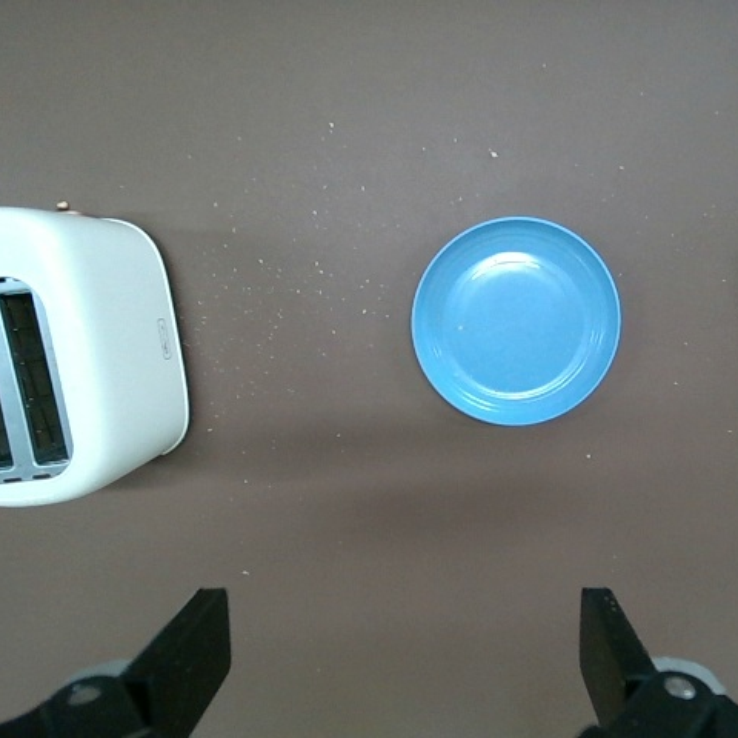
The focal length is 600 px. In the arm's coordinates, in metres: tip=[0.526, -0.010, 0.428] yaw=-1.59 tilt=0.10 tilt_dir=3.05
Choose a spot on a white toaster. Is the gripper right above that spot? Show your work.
White toaster: at (68, 385)
Where the gripper would land: (436, 360)
Offset right in the picture ≈ -0.263 m
Offset up in the picture ≈ 0.012 m (measured parallel to the ground, though from here the point appears below the landing spot)
Picture right, in the arm's axes = (cos(yaw), sin(yaw)) = (cos(-1.59), sin(-1.59)) = (-0.019, -1.000)
Picture up, in the arm's axes = (-sin(yaw), cos(yaw)) = (1.000, -0.019)
Move = offset right * picture right + offset up * picture up = -0.263 * (-0.019, -1.000) + 0.012 * (1.000, -0.019) = (0.017, 0.263) m
Target = tip + move = (0.526, -0.010) + (0.017, 0.263) = (0.543, 0.253) m
Length of the move = sqrt(0.017^2 + 0.263^2) = 0.264 m
Lined up (within 0.02 m)? 0.264 >= 0.02, so no
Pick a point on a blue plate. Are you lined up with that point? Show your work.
Blue plate: at (517, 306)
Where the gripper would land: (436, 360)
Offset right in the picture ≈ 0.079 m
Offset up in the picture ≈ 0.049 m
Picture right, in the arm's axes = (cos(yaw), sin(yaw)) = (cos(-1.59), sin(-1.59)) = (-0.019, -1.000)
Picture up, in the arm's axes = (-sin(yaw), cos(yaw)) = (1.000, -0.019)
Move = offset right * picture right + offset up * picture up = 0.079 * (-0.019, -1.000) + 0.049 * (1.000, -0.019) = (0.047, -0.080) m
Target = tip + move = (0.526, -0.010) + (0.047, -0.080) = (0.573, -0.090) m
Length of the move = sqrt(0.047^2 + (-0.080)^2) = 0.093 m
Lined up (within 0.02 m)? 0.093 >= 0.02, so no
